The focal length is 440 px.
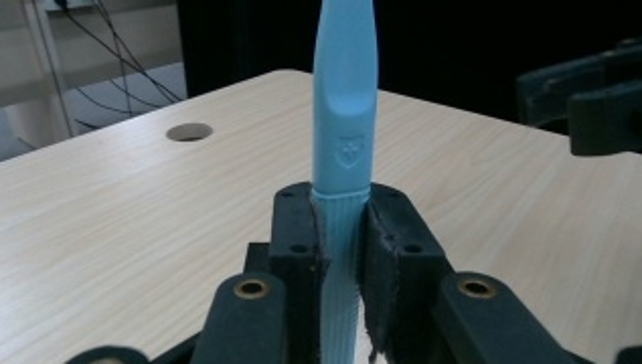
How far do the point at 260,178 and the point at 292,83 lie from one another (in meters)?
0.26

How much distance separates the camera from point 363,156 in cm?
8.0

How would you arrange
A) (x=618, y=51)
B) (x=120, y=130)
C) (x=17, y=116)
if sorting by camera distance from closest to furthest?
(x=618, y=51) → (x=120, y=130) → (x=17, y=116)

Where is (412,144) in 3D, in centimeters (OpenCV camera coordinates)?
(9.1, -3.7, 44.7)

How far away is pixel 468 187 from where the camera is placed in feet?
1.24

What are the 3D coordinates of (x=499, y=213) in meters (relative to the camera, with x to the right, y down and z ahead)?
(0.137, 0.024, 0.345)

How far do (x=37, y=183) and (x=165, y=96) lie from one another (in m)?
1.46

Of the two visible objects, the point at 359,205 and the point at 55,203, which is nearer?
the point at 359,205

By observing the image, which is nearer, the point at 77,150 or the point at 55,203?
the point at 55,203

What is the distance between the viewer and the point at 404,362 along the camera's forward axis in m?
0.07

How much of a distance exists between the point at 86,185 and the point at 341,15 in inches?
14.35

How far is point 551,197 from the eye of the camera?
36.8 cm

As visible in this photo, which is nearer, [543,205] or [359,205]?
[359,205]

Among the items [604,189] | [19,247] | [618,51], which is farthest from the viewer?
[604,189]

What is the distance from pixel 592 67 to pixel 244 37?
1.29m

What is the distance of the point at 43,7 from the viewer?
1345 mm

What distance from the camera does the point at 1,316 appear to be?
0.24 meters

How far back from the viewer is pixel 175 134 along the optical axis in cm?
46.2

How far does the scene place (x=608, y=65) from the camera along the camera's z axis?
20.4cm

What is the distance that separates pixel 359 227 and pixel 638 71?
189mm

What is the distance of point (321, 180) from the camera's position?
81mm

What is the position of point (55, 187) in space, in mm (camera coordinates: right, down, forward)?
(-226, 4, 363)

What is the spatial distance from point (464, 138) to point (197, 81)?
1.20 meters
